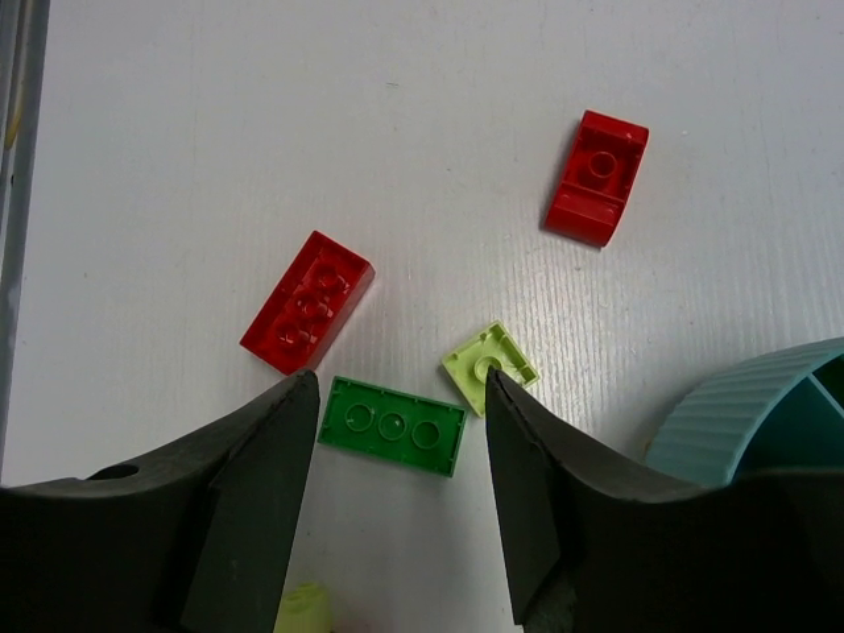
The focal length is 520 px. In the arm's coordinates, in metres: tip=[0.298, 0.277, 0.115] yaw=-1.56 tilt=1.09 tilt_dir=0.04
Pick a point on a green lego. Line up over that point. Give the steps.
Green lego: at (400, 427)
Where the gripper would land: (417, 399)
Gap right in the picture ≈ -0.008 m
Gap up in the picture ≈ -0.013 m
Picture right, in the arm's axes = (cos(yaw), sin(yaw)) = (cos(-1.56), sin(-1.56)) = (0.011, -1.000)
Picture up, in the arm's axes = (-sin(yaw), cos(yaw)) = (1.000, 0.011)
Move = gap right × picture right + gap up × picture up = -0.008 × (0.011, -1.000) + (-0.013) × (1.000, 0.011) = (-0.013, 0.008) m
New position = tip + move = (0.298, 0.277) + (-0.013, 0.008) = (0.285, 0.285) m
Length of the move = √((-0.013)² + 0.008²) = 0.015 m
Lined up before the move (within 0.02 m)? 0.015 < 0.02, so yes
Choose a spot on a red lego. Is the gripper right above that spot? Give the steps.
Red lego: at (326, 280)
Where the gripper would land: (417, 399)
Gap right in the picture ≈ -0.043 m
Gap up in the picture ≈ 0.055 m
Picture right, in the arm's axes = (cos(yaw), sin(yaw)) = (cos(-1.56), sin(-1.56)) = (0.011, -1.000)
Picture up, in the arm's axes = (-sin(yaw), cos(yaw)) = (1.000, 0.011)
Move = gap right × picture right + gap up × picture up = -0.043 × (0.011, -1.000) + 0.055 × (1.000, 0.011) = (0.055, 0.044) m
New position = tip + move = (0.298, 0.277) + (0.055, 0.044) = (0.353, 0.321) m
Length of the move = √(0.055² + 0.044²) = 0.070 m
Lined up (within 0.02 m)? 0.070 ≥ 0.02, so no
